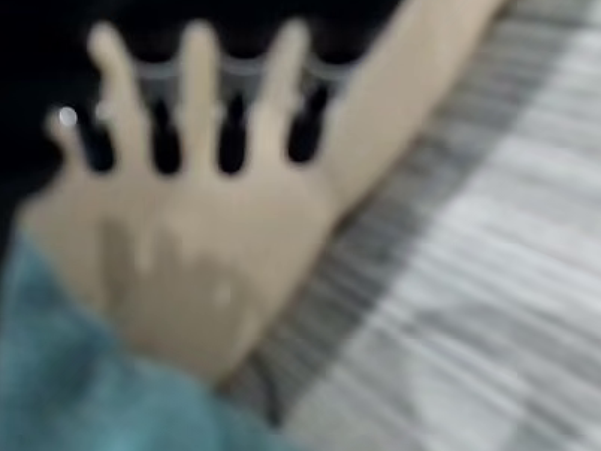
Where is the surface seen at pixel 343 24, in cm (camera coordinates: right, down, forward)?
(0.8, -3.8, 9.5)

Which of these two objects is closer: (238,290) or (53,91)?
(53,91)

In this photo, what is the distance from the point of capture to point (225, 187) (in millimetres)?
328

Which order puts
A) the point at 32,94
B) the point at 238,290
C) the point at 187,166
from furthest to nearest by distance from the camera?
1. the point at 238,290
2. the point at 187,166
3. the point at 32,94

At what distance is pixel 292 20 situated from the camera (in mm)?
91

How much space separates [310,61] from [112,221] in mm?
207

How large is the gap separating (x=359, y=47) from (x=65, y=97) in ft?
0.225

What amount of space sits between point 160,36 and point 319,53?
0.115ft

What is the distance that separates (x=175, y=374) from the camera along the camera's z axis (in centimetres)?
17.5

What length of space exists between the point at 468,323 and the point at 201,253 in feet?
0.666

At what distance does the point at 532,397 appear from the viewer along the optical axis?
33.4cm

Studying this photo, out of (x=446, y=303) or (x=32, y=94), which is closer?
(x=32, y=94)

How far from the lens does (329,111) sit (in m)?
0.136

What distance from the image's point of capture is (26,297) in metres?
0.137

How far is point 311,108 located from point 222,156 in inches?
1.57

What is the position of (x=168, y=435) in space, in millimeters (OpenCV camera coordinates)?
(-44, 70, 151)

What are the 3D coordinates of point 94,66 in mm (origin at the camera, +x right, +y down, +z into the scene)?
(-27, -21, 59)

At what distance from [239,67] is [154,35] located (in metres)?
0.029

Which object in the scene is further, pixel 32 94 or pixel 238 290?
pixel 238 290

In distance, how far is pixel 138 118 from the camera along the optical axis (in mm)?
270

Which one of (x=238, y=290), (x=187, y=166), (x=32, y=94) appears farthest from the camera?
(x=238, y=290)

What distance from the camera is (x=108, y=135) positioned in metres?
0.142

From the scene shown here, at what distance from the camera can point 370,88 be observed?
1.314 feet
